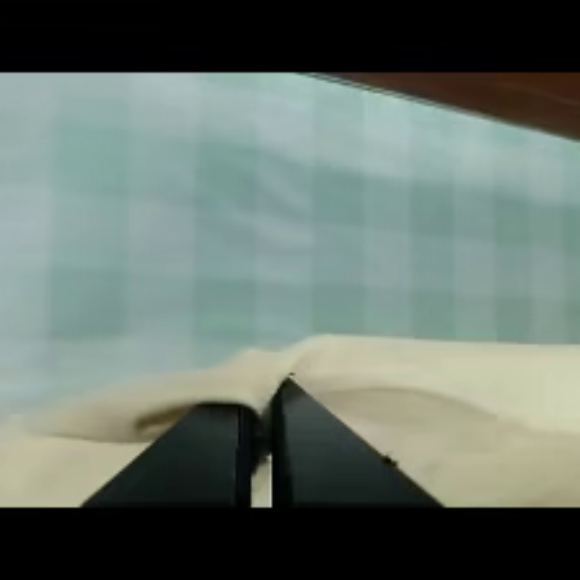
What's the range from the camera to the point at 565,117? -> About 0.496 m from the camera.
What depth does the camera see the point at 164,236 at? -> 0.341 m, roughly.
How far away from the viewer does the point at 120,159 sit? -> I'd estimate 0.333 m.
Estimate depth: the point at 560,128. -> Roughly 0.491 m.
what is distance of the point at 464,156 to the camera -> Roughly 0.441 m.
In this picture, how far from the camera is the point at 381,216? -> 0.409 m, roughly.
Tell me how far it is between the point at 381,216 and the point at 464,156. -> approx 0.086 m
